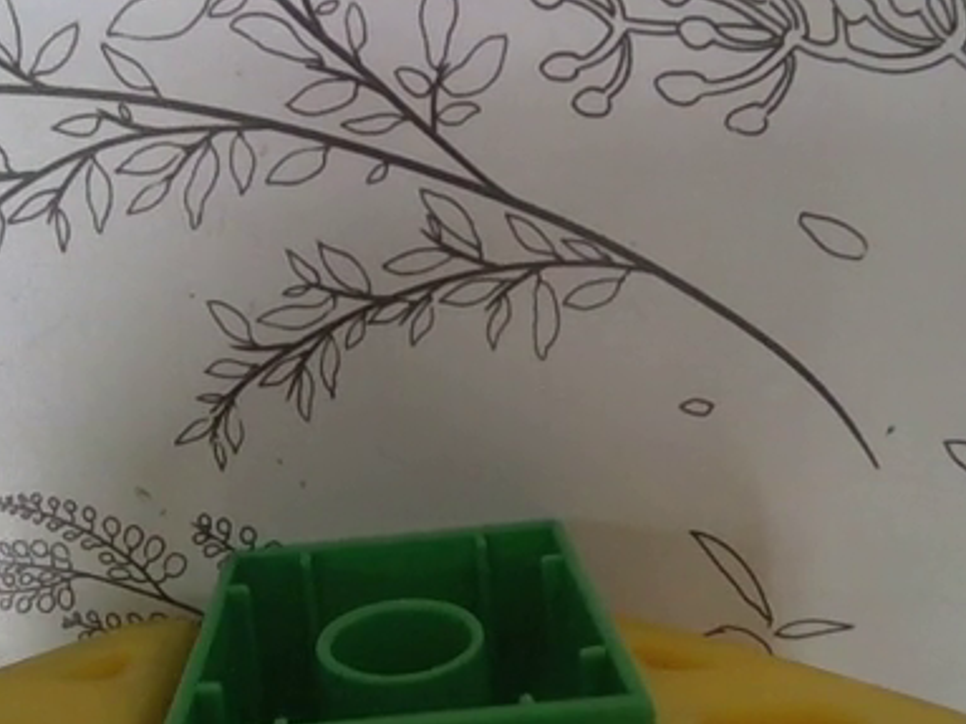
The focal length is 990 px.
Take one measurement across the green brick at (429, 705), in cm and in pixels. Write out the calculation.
Physical size ≈ 3.3 cm
Opposite edges: (175, 705), (651, 705)
Apparent size = 651 − 175 = 476 px
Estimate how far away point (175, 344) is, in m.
0.090
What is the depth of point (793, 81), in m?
0.087
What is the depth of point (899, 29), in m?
0.086
